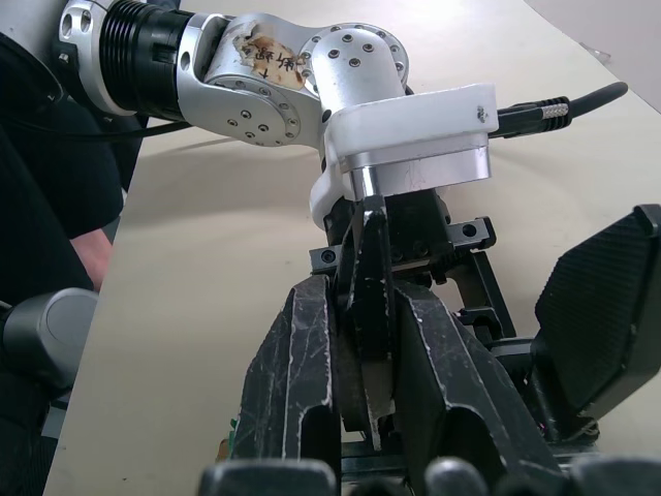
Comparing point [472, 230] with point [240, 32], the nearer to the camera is point [472, 230].
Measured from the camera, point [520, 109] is 0.12 m away.
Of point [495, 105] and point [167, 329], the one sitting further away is point [167, 329].
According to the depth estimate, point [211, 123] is 0.21 m from the camera.
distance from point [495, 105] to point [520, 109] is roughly 0.03 m
